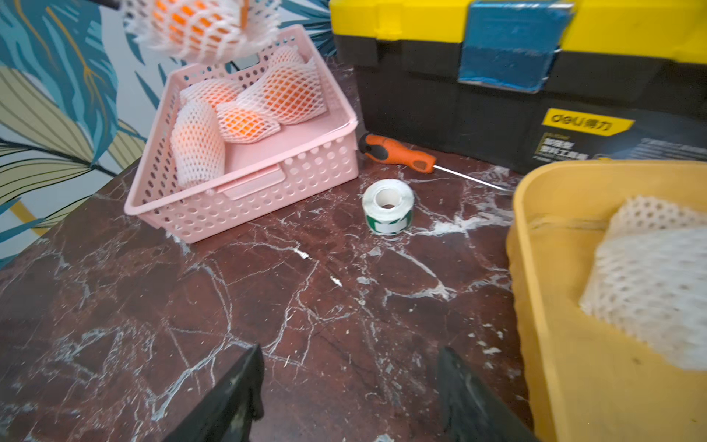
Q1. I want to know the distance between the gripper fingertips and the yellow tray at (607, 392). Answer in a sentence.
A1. Right now, the yellow tray at (607, 392) is 199 millimeters from the gripper tips.

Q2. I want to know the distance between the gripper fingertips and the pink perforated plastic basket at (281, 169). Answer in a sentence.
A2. Right now, the pink perforated plastic basket at (281, 169) is 210 millimeters from the gripper tips.

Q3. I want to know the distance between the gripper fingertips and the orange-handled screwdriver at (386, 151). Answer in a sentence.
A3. Right now, the orange-handled screwdriver at (386, 151) is 255 millimeters from the gripper tips.

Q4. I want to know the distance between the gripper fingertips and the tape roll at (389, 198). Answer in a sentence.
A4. Right now, the tape roll at (389, 198) is 196 millimeters from the gripper tips.

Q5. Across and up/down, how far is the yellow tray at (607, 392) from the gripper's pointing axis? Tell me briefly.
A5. Shift 175 millimeters right and 86 millimeters down.

